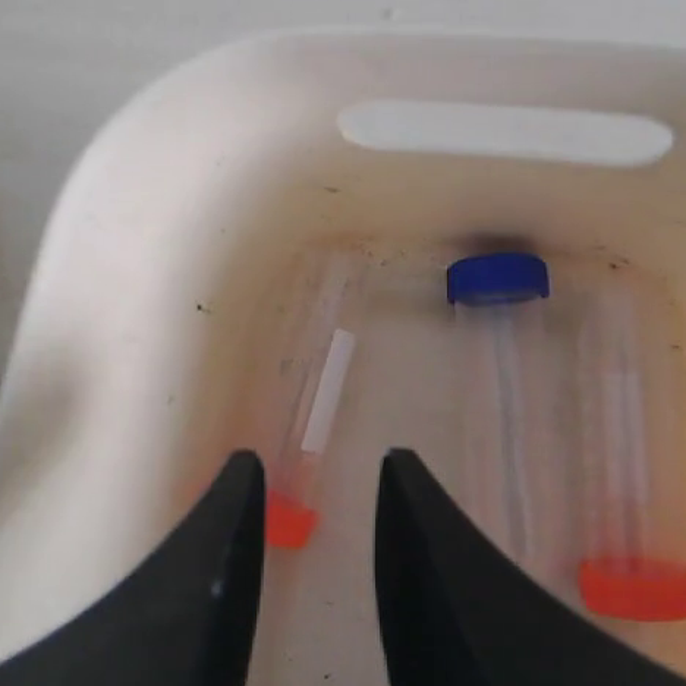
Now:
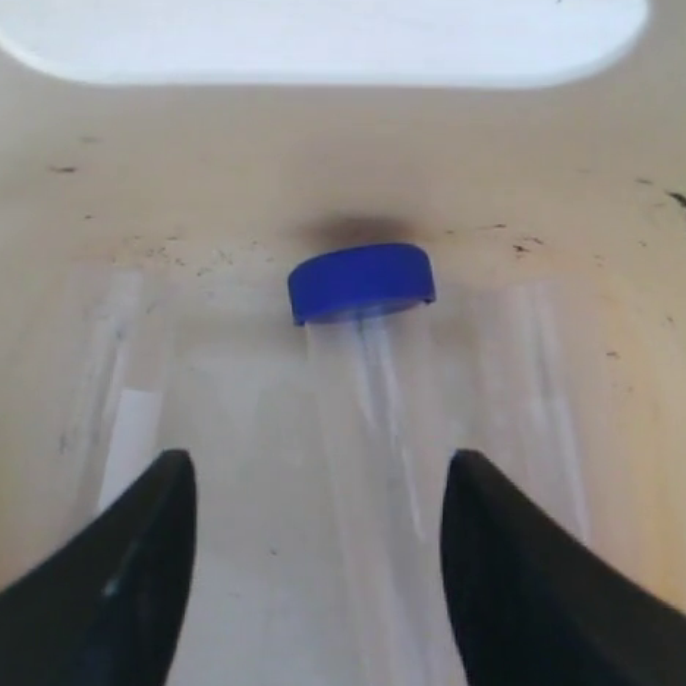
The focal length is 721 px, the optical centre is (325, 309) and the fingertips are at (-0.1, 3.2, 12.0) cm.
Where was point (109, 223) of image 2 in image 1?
[335, 223]
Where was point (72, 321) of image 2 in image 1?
[298, 288]
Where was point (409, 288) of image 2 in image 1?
[531, 287]
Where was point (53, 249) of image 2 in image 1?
[297, 237]
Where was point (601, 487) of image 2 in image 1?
[656, 443]
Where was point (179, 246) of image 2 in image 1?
[372, 244]
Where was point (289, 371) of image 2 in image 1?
[442, 337]
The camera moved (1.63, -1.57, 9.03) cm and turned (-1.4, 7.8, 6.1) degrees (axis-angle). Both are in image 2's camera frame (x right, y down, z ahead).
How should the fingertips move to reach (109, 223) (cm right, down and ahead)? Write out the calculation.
Match in image 1: (335, 223)
Lens distortion: small
Corrected for the turn = (335, 223) rotated by (1.4, -7.8, -6.1) degrees = (226, 209)
Shift in x = 226 - 109 = 117 px
Pixels from centre = 226 - 325 = -99 px
Depth = (focal length * move right - pixels from centre * move ahead) / shift = (721 * 1.63 - (-99) * 9.03) / 117 = (1175.23 - (-893.97)) / 117 = 2069.2 / 117 = 17.7 cm
Right of the camera = (x - centre x) * depth / focal length = (109 - 325) * 17.7 / 721 = -5.3 cm
Down from the camera = (y - centre y) * depth / focal length = (223 - 309) * 17.7 / 721 = -2.1 cm
Offset = (right, down, depth) - fingertips = (-5.3, -2.1, 17.7) - (-0.1, 3.2, 12.0) = (-5.2, -5.3, 5.7) cm
Between the fingers? no
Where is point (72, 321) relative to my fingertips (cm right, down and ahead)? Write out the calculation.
Match in image 1: (298, 288)
Lens distortion: small
Corrected for the turn = (298, 288) rotated by (1.4, -7.8, -6.1) degrees = (196, 278)
Shift in x = 196 - 72 = 124 px
Pixels from centre = 196 - 325 = -129 px
Depth = (focal length * move right - pixels from centre * move ahead) / shift = (721 * 1.63 - (-129) * 9.03) / 124 = (1175.23 - (-1164.87)) / 124 = 2340.1 / 124 = 18.9 cm
Right of the camera = (x - centre x) * depth / focal length = (72 - 325) * 18.9 / 721 = -6.6 cm
Down from the camera = (y - centre y) * depth / focal length = (321 - 309) * 18.9 / 721 = 0.3 cm
Offset = (right, down, depth) - fingertips = (-6.6, 0.3, 18.9) - (-0.1, 3.2, 12.0) = (-6.5, -2.9, 6.9) cm
Between the fingers? no
